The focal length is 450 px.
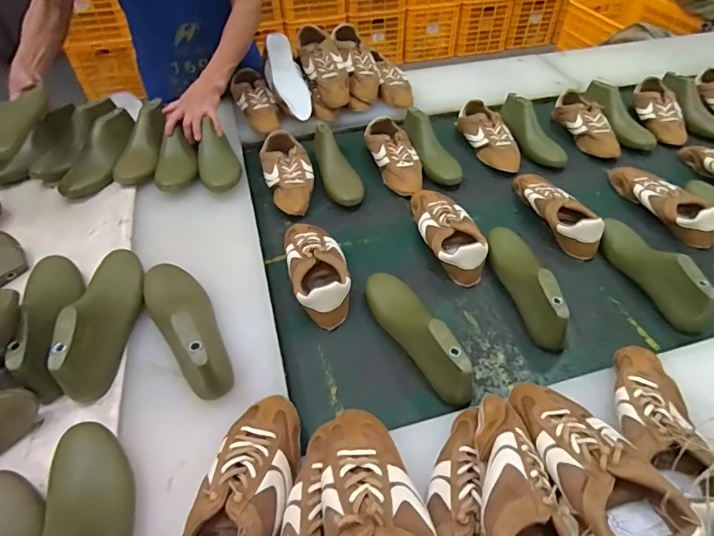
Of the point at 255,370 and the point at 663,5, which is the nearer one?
the point at 255,370

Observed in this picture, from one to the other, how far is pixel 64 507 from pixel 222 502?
184 millimetres

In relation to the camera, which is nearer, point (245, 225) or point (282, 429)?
point (282, 429)

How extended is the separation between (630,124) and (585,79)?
251 mm

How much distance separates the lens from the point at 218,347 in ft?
2.130

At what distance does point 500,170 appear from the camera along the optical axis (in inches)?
43.66

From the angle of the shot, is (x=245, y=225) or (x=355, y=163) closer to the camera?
(x=245, y=225)

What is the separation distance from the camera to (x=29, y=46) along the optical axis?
3.324ft

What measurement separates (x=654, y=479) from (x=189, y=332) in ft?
1.903

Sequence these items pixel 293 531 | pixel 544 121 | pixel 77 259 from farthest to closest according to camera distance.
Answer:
pixel 544 121 → pixel 77 259 → pixel 293 531

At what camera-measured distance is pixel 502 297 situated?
0.839 m

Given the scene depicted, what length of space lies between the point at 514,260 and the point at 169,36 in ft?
3.189

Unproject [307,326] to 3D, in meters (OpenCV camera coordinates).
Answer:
(-0.085, 0.102, 0.788)

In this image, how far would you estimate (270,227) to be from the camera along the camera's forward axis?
3.221 feet

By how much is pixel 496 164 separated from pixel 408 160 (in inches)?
9.13

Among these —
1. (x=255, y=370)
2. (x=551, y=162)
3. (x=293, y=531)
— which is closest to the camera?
(x=293, y=531)

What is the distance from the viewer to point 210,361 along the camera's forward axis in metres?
0.609

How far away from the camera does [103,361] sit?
65.8 cm

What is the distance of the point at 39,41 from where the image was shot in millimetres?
1040

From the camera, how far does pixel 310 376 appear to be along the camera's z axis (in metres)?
0.725

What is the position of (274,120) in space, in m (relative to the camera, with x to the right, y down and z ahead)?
(-0.217, -0.390, 1.176)

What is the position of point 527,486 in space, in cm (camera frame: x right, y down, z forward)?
(17.2, 21.8, 44.9)

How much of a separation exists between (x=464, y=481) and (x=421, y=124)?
2.785 ft
